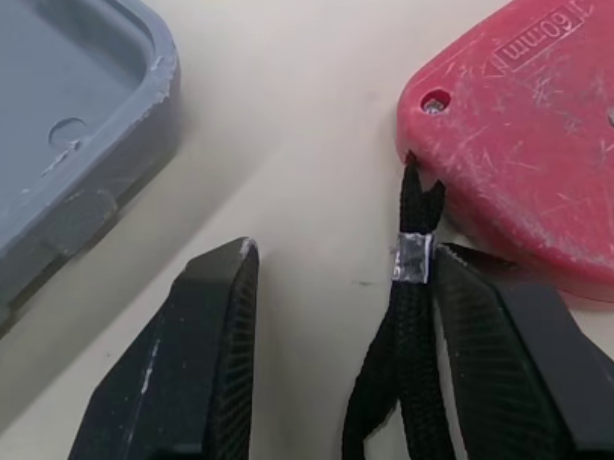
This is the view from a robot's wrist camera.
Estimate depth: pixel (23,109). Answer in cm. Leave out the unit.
10.9
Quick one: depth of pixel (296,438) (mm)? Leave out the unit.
94
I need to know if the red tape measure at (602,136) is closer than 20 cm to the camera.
Yes
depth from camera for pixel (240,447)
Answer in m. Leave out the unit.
0.077
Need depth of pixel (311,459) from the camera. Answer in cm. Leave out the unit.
9.3
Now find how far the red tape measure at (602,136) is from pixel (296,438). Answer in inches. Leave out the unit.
2.8
